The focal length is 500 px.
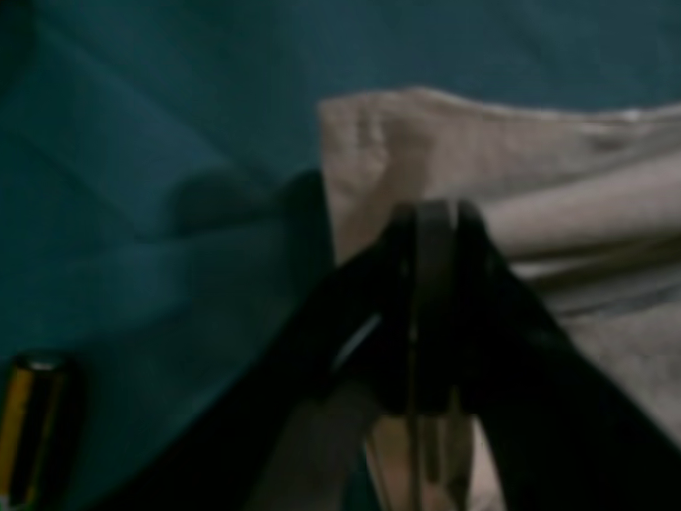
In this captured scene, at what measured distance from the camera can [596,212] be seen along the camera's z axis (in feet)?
0.476

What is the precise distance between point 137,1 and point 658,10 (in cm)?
15.8

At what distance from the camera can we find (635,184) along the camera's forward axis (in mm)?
145

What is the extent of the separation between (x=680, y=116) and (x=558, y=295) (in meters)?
0.073

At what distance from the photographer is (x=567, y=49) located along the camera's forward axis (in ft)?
0.498

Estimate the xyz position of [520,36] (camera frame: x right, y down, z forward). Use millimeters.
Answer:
(57, -69, 151)

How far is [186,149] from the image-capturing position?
15.5 cm

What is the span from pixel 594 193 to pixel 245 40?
11.3 centimetres

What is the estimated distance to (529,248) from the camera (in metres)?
0.147

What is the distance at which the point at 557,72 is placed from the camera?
0.501 ft

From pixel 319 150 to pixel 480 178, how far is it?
0.049 metres

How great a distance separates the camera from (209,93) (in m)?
0.152

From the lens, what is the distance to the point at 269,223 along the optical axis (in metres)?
0.158

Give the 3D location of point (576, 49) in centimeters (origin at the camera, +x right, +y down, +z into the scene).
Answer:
(7.6, -6.7, 15.2)

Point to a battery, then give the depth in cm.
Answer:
(26, 440), 15.6 cm
